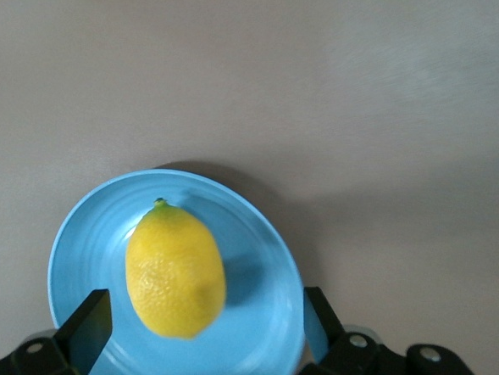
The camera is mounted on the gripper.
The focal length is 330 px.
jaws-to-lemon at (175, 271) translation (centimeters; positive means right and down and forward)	(-2.0, -0.1, 2.4)
